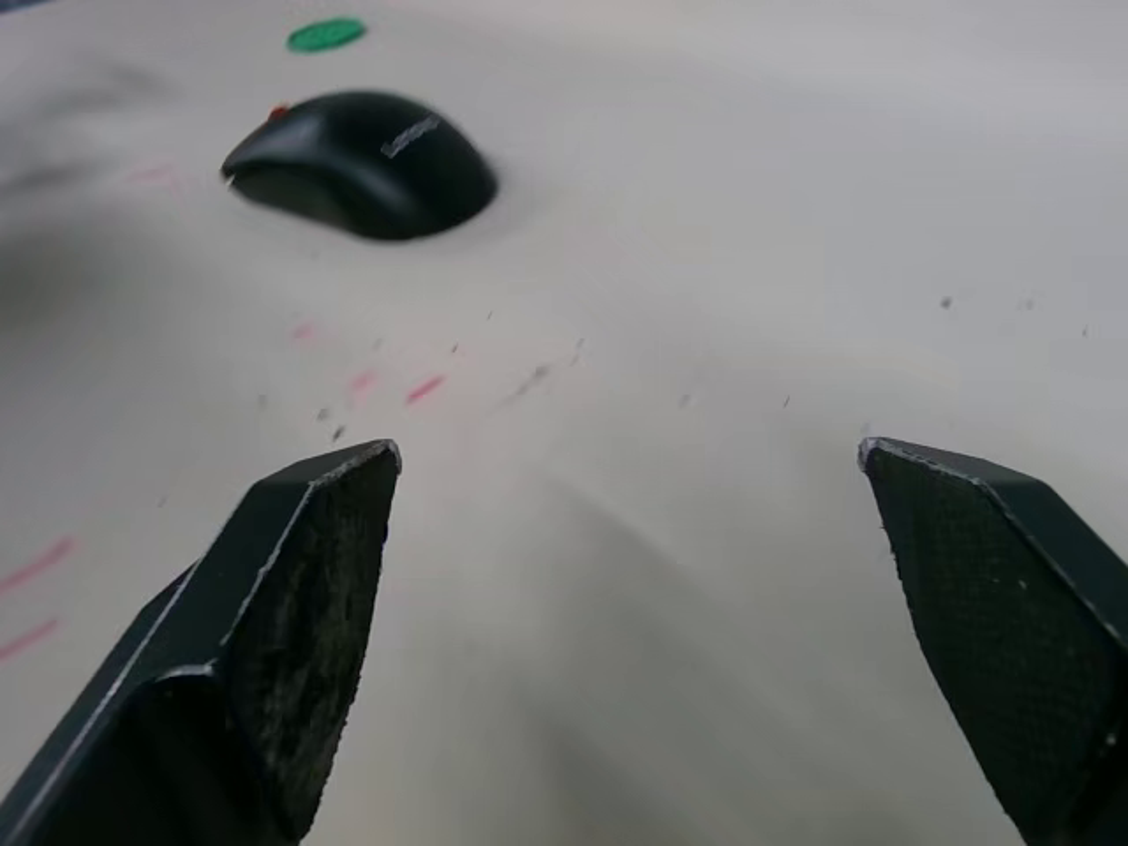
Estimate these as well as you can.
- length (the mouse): 96 millimetres.
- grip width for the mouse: 56 millimetres.
